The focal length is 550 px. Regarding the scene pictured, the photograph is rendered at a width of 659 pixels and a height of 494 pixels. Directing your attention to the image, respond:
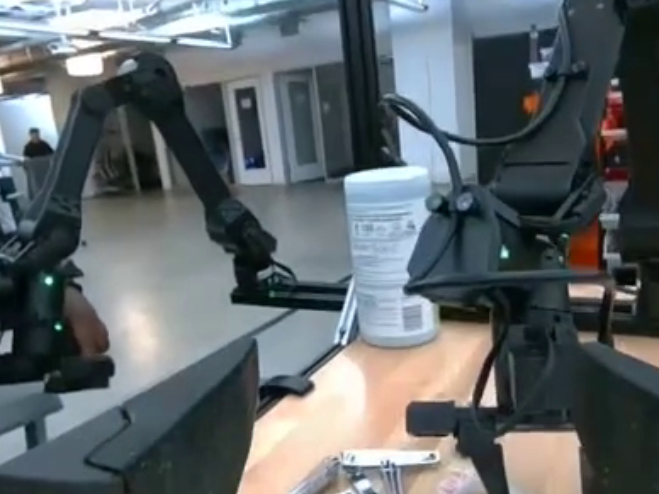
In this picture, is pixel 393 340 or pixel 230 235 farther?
pixel 230 235

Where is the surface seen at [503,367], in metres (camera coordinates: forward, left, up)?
(0.363, -0.118, -0.082)

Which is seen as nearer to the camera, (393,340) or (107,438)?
(107,438)

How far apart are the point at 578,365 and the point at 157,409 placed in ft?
0.237

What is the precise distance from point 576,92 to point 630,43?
14.7 centimetres

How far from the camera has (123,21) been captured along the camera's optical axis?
573.0cm

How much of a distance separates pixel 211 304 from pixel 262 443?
12.149ft

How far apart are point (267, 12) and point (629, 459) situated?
6128 mm

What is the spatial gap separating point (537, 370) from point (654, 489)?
0.947 feet

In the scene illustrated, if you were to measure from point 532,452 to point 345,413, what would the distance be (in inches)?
7.33

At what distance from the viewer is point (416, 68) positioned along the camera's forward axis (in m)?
5.664

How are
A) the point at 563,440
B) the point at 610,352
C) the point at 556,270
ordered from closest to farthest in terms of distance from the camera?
the point at 610,352 → the point at 556,270 → the point at 563,440

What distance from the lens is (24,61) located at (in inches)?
226.34

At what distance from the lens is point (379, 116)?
75.2 centimetres

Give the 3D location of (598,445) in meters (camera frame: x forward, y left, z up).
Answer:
(0.088, -0.045, -0.033)

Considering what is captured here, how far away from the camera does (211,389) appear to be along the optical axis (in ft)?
0.268

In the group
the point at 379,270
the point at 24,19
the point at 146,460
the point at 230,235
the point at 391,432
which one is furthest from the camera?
the point at 24,19

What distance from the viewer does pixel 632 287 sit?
66.8 cm

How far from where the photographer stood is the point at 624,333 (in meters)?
0.642

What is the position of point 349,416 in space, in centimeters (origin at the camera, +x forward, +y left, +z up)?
(54.2, -2.0, -17.0)

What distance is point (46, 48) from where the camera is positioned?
5787 mm

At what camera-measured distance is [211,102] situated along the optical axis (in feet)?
19.111
